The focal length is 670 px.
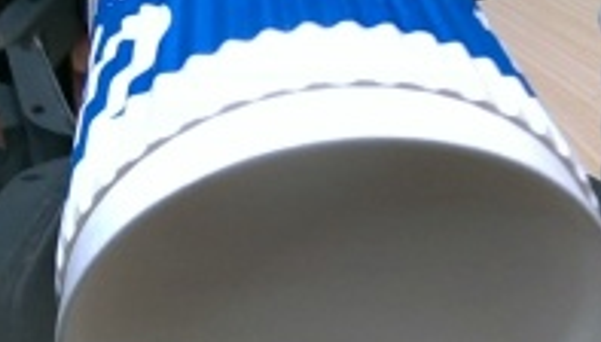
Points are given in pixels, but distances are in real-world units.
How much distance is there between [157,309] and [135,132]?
0.057 feet

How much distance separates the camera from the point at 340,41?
62mm

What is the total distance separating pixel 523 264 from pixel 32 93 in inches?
4.39

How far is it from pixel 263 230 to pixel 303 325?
0.045ft

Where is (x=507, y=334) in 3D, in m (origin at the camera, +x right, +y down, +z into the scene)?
(0.022, 0.017, 0.072)

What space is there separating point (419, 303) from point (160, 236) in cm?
2.8

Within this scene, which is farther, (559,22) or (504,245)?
(559,22)

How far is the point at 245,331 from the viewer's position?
0.067 metres

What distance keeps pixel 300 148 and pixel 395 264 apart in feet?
0.060

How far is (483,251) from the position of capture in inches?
2.59

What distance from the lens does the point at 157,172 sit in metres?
0.056

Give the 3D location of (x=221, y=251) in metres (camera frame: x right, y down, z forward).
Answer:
(-0.007, 0.007, 0.060)

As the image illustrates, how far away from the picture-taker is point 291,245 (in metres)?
0.061

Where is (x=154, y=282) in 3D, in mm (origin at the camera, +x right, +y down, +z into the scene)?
(-14, 10, 61)

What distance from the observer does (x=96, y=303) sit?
60 mm

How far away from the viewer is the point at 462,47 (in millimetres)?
66

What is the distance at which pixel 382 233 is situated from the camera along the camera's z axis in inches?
2.45

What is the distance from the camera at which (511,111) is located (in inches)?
2.45

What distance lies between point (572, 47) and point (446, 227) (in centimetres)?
42.8

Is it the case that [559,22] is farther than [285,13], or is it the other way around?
[559,22]

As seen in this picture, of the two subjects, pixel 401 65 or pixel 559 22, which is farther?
pixel 559 22
